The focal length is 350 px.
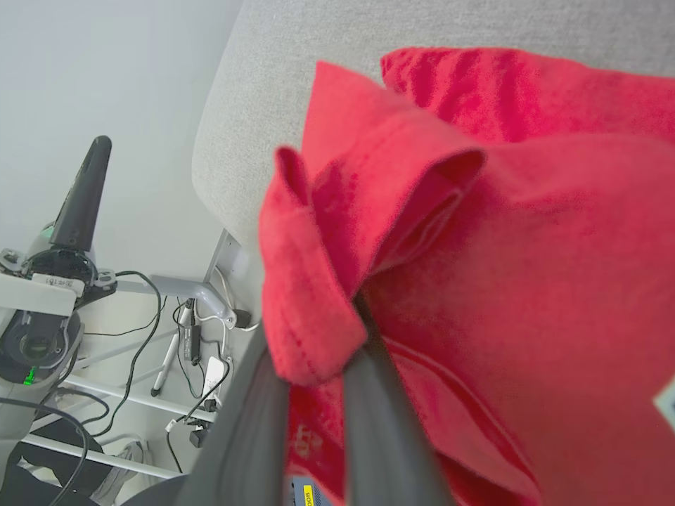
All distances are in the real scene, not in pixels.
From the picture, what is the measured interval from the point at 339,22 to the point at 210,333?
949mm

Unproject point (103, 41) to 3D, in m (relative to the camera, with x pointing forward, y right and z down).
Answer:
(0.611, -0.449, -0.407)

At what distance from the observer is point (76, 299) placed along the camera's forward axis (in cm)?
22.2

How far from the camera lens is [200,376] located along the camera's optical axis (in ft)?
3.385

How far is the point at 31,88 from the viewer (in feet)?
2.057

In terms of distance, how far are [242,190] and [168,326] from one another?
1.048 meters

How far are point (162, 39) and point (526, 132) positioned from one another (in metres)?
0.718

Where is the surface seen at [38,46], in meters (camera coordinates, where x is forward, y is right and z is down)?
(0.592, -0.571, -0.398)

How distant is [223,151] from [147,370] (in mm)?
1175

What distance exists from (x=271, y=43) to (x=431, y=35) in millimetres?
198

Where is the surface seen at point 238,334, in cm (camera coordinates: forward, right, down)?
(90.6, -26.7, 22.0)

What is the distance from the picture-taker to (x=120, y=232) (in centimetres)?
87.3

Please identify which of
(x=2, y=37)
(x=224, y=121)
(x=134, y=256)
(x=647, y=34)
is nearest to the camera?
(x=647, y=34)

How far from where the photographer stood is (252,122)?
1.114 ft

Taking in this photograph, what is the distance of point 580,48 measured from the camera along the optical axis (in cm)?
14.5

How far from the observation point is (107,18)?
58.1 centimetres

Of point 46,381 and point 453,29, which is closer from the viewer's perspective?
point 453,29

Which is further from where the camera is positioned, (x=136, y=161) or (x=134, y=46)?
(x=136, y=161)

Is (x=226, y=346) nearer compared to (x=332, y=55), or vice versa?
(x=332, y=55)

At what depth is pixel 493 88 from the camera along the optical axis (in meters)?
0.165

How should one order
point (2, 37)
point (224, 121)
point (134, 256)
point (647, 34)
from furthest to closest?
point (134, 256) > point (2, 37) > point (224, 121) > point (647, 34)

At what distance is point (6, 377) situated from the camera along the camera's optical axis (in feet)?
0.813

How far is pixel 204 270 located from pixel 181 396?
17.30 inches
